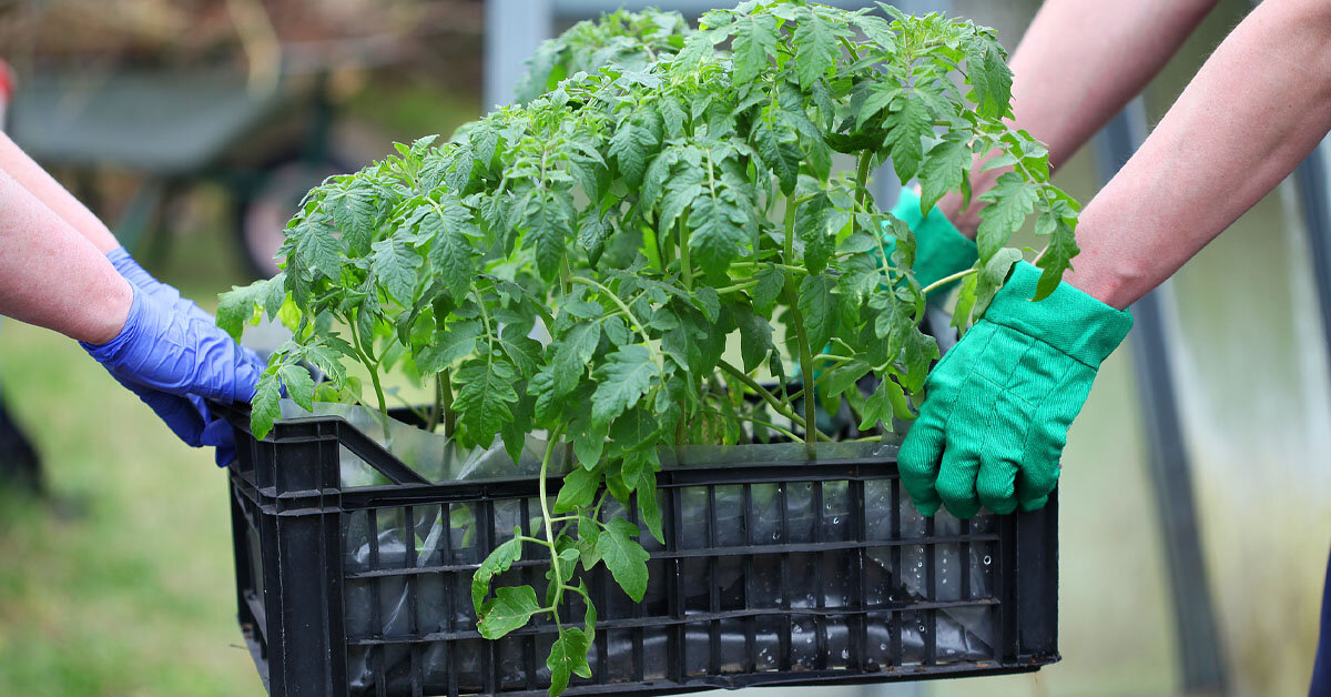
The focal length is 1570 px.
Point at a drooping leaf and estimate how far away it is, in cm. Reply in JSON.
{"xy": [621, 382], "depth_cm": 114.2}
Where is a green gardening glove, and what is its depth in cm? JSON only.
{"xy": [1007, 400], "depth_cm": 126.4}
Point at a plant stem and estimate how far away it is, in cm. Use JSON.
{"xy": [547, 517], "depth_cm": 121.7}
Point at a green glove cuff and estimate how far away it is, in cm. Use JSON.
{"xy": [1059, 317], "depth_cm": 127.1}
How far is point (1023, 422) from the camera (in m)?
1.26
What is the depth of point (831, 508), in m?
1.29
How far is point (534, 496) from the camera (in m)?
1.25
